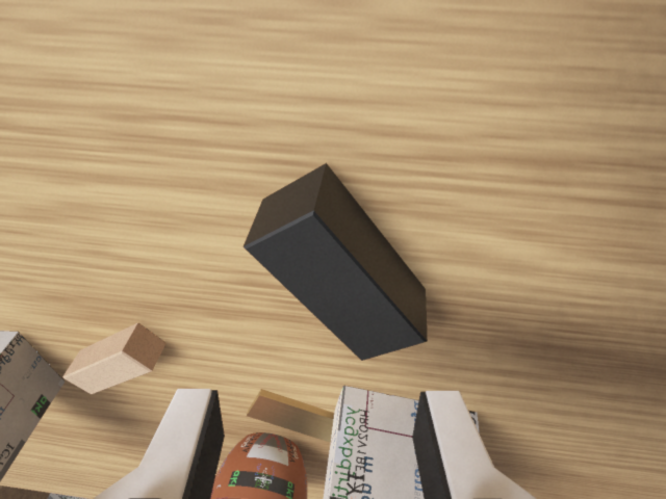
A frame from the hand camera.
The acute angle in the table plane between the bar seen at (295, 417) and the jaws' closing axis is 21°.
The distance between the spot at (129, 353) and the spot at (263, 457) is 109 millimeters.
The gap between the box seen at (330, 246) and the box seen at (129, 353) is 107 millimeters.
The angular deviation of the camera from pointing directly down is 43°.
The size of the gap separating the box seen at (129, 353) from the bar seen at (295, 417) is 59 millimeters.
